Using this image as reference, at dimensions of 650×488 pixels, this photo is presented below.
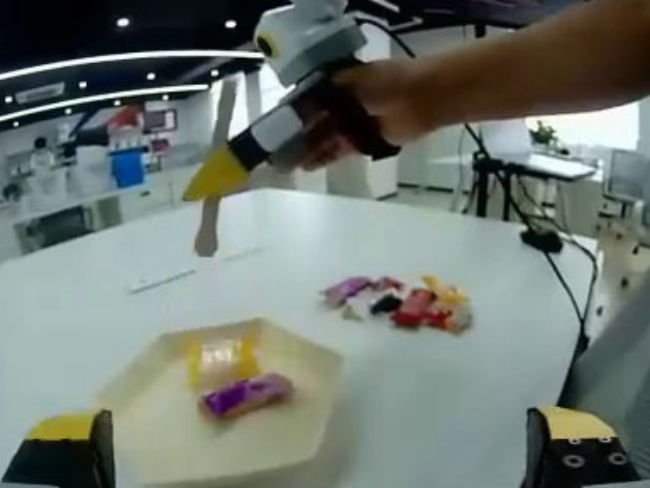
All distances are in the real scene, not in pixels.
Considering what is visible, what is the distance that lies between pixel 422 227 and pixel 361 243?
16.7cm

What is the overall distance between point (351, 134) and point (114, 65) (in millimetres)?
6376

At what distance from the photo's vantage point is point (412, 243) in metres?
0.69

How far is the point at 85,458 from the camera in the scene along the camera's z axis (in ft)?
0.21

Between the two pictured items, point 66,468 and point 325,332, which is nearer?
point 66,468

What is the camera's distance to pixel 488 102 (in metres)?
0.24

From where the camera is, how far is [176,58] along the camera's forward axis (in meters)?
5.14

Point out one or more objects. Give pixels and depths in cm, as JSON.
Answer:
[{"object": "cream hexagonal tray", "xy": [143, 443], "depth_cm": 23.0}, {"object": "purple wrapped sweet", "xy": [246, 392], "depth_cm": 28.1}]

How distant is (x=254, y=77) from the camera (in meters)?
5.29

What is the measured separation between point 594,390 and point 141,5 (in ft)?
15.41

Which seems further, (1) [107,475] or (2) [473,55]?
(2) [473,55]

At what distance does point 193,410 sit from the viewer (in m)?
0.27

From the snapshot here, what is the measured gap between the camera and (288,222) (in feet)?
2.94

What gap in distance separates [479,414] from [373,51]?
183.35 inches

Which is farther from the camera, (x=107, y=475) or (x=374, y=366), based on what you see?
(x=374, y=366)

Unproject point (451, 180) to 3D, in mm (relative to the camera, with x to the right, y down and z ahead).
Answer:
(1695, -864, 4571)

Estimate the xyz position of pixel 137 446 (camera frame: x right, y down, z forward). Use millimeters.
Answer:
(-150, 160, 224)

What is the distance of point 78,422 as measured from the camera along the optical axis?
81mm
